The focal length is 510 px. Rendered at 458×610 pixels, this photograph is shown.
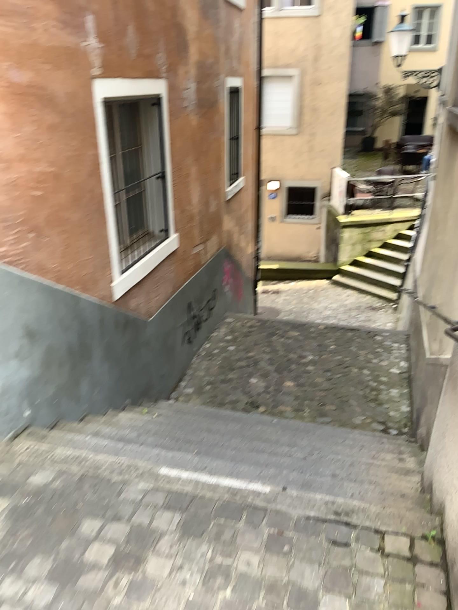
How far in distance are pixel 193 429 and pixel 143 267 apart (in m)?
1.50

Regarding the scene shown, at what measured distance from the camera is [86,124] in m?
3.20

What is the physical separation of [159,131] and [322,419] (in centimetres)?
298

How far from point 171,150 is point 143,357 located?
1927mm

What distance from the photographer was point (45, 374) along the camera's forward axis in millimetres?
2943

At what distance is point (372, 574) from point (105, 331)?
8.24 ft

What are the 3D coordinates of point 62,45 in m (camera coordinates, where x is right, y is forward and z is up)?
(-0.93, 2.86, 1.42)

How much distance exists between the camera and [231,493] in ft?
7.06

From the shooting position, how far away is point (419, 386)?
4.13 m

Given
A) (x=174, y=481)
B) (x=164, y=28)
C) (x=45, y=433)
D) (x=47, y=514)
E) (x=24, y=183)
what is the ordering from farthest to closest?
(x=164, y=28) > (x=45, y=433) > (x=24, y=183) > (x=174, y=481) > (x=47, y=514)

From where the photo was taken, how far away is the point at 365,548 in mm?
1846

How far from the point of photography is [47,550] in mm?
1822

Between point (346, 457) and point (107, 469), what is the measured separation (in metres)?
1.57

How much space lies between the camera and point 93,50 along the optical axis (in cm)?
319

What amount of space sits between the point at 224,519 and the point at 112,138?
2.69 metres

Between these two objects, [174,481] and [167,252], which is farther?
[167,252]

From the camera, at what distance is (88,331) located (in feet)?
11.3

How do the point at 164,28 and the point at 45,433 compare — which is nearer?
the point at 45,433

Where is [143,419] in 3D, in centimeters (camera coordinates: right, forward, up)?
(-62, 372, -88)

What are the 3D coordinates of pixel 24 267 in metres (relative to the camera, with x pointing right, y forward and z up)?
(-1.07, 2.68, 0.17)

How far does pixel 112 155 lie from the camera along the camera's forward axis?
361 cm

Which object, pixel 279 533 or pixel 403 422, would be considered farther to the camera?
pixel 403 422

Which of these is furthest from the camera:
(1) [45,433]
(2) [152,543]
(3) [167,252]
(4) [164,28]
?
(3) [167,252]
